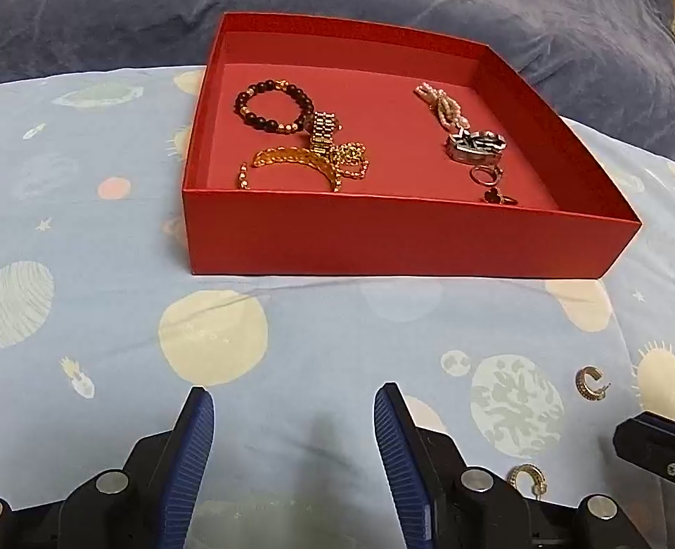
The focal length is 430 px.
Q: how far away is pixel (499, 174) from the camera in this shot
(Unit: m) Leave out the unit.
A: 0.281
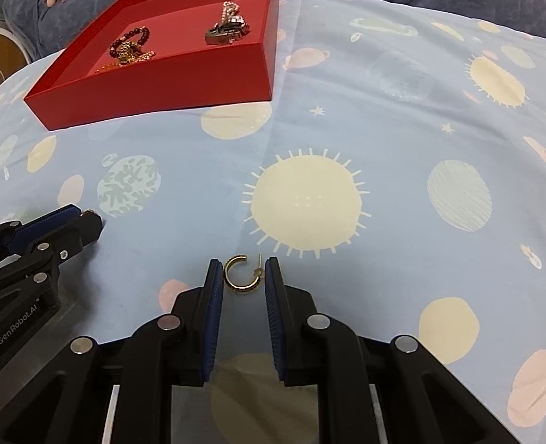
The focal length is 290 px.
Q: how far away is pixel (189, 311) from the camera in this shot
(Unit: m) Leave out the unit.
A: 0.090
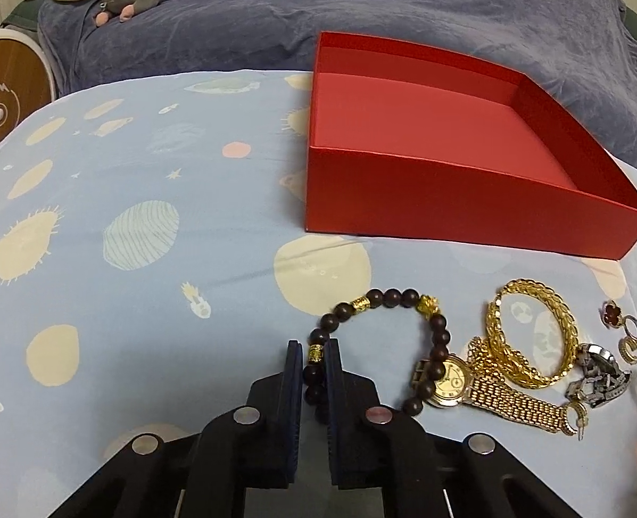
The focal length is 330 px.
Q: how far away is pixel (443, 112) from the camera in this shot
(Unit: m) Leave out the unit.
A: 0.276
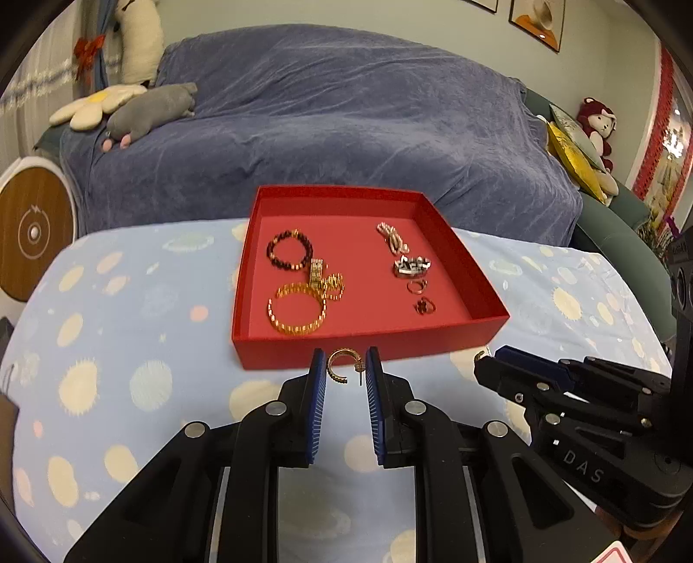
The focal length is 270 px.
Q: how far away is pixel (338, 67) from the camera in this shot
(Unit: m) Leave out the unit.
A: 0.845
